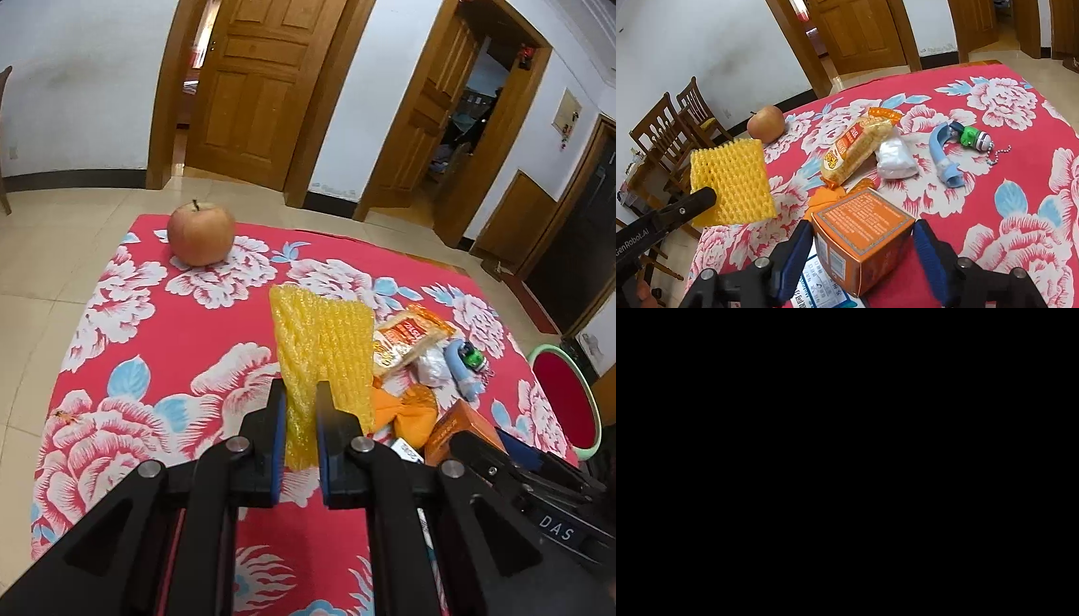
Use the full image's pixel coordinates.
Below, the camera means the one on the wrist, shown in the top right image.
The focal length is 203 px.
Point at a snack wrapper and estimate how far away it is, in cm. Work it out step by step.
Position in the image: (855, 147)
Endpoints: (821, 179), (891, 111)
Apparent size = sqrt((891 - 821)^2 + (179 - 111)^2) = 98 px
Actual size: about 9.7 cm
Depth = focal length * actual size / apparent size = 203 * 9.7 / 98 = 20.1 cm
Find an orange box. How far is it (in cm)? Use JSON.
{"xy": [861, 236], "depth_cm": 10.2}
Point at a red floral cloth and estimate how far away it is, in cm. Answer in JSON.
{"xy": [1026, 207], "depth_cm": 12.3}
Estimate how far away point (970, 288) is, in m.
0.058
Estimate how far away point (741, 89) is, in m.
1.675
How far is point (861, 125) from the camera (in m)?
0.193
